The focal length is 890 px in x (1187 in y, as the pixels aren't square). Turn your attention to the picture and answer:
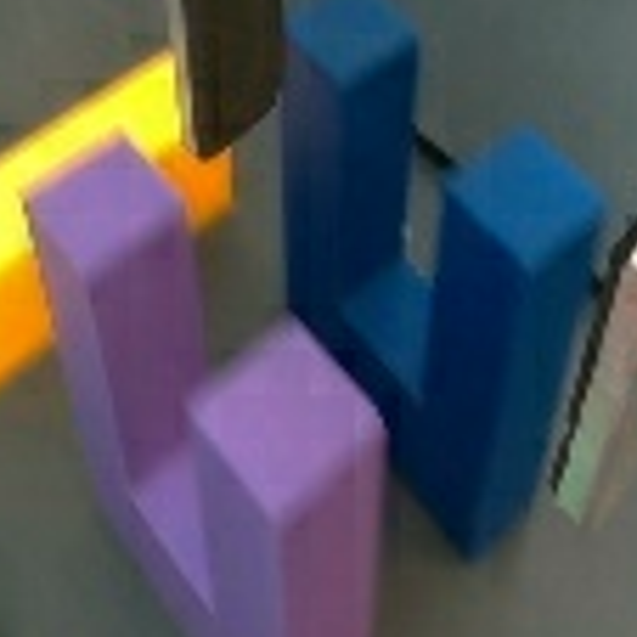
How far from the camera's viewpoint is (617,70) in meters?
0.347

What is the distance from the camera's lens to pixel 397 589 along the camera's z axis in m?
0.279

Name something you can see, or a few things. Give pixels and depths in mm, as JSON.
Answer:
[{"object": "blue block", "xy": [487, 329], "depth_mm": 231}]

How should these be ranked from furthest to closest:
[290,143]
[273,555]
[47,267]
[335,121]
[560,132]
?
[560,132] → [290,143] → [335,121] → [47,267] → [273,555]

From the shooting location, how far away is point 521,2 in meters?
0.370

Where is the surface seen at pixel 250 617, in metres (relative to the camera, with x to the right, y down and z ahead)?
(-0.016, 0.054, 0.210)

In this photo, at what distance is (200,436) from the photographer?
0.615ft

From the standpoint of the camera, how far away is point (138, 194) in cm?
22.5

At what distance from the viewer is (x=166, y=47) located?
0.409 metres

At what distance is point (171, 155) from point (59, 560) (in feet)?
0.405

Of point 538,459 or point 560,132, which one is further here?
point 560,132

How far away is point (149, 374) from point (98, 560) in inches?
2.73

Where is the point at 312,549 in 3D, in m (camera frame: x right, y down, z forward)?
(-0.001, 0.038, 0.189)

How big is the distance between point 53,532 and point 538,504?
0.534 ft

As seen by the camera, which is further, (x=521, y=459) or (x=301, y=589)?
(x=521, y=459)

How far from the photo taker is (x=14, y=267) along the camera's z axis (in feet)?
1.011

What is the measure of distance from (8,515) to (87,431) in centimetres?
4.9

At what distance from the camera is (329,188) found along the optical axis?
0.896 feet
